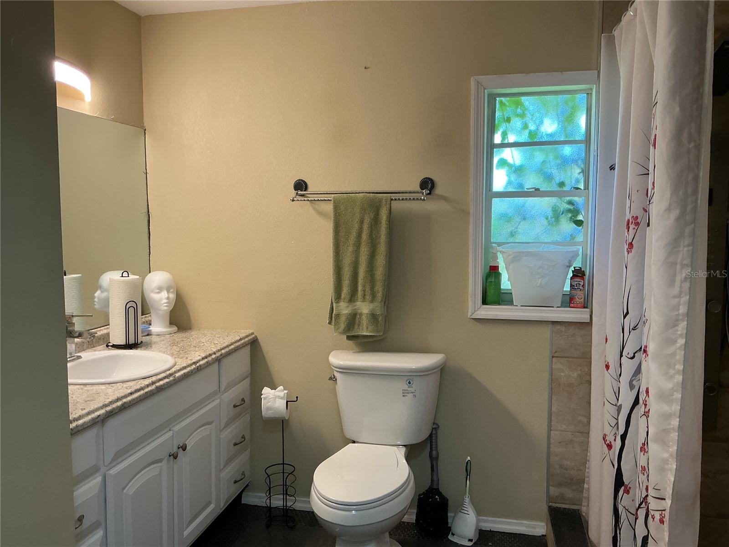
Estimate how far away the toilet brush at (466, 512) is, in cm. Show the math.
Opposite edges: (470, 457), (450, 540)
Actual size across the view ≈ 37.0 cm
Size in the image = √((470 − 450)² + (540 − 457)²) = 85 px
Focal length ≈ 610 px
Depth = focal length × actual size ÷ size in the image = 610 × 37.0 ÷ 85 = 265.5 cm
